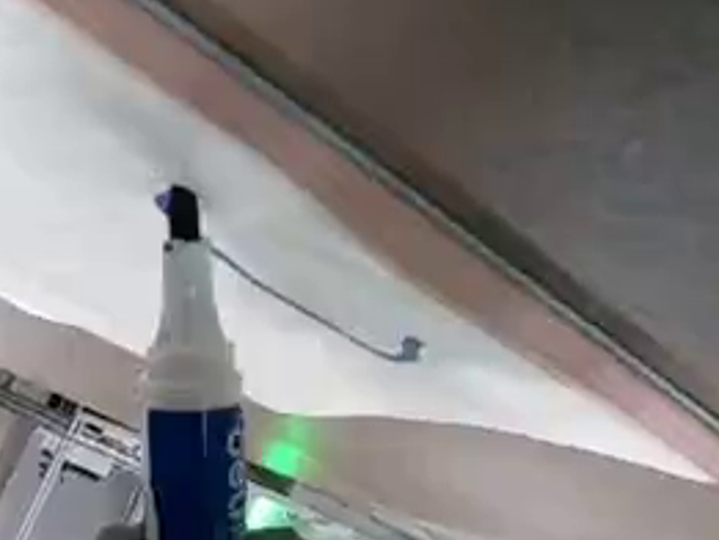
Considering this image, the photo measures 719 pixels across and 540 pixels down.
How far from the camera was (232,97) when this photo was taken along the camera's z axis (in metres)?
0.11

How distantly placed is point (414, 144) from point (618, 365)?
5.7 cm

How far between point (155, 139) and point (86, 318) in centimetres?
15.4

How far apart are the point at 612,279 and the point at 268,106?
0.05 metres

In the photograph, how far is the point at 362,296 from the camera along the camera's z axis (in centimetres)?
15.0

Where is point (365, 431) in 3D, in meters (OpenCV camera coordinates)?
(0.001, 0.055, 0.376)

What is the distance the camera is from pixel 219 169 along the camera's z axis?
0.414 feet

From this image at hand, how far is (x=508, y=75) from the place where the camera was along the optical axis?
3.72 inches

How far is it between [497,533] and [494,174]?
39.2cm

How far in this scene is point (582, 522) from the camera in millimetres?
350

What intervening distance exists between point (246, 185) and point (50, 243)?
83 millimetres

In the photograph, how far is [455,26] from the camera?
0.09 m

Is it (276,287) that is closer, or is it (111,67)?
(111,67)

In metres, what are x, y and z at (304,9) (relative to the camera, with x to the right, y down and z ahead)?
(-0.005, -0.024, 0.097)

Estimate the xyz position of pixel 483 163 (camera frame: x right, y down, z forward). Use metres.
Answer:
(0.013, -0.011, 0.115)

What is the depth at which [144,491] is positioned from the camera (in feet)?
0.47

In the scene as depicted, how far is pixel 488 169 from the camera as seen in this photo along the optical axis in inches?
4.56

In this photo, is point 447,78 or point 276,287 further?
point 276,287

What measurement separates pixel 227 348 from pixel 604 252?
0.05m

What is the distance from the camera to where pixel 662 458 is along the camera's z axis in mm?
178
